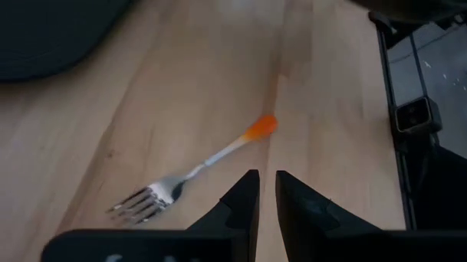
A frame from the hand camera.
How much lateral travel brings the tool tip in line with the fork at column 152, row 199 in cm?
left 8.3 centimeters

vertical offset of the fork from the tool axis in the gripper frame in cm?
down 5.1 centimeters

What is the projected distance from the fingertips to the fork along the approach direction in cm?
6.4 centimeters

